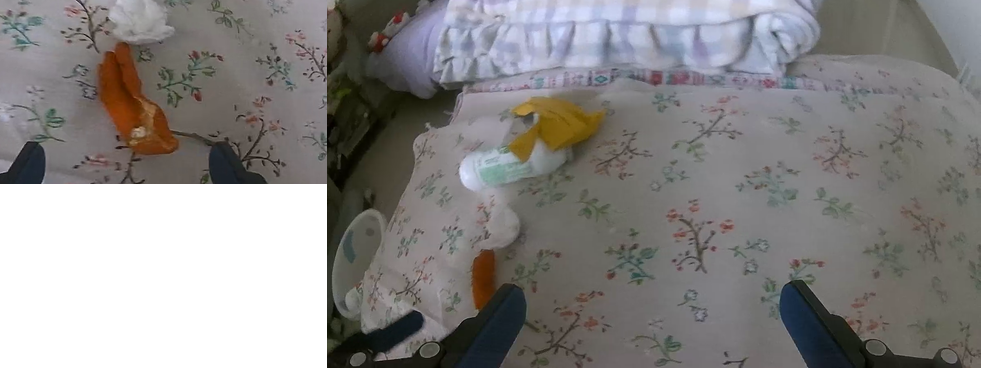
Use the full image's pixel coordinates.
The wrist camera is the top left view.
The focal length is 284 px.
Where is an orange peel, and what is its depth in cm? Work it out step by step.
Location: (133, 99)
Edge pixels: (104, 54), (157, 154)
Span in the image = √((157 - 104)² + (154 - 54)²) = 113 px
Actual span ≈ 6.5 cm
Distance from the camera = focal length · actual span / span in the image = 284 · 6.5 / 113 = 16.3 cm
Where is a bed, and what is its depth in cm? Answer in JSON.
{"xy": [299, 20], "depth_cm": 25.2}
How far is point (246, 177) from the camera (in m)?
0.084
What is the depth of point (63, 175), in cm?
13.8
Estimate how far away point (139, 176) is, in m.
0.146
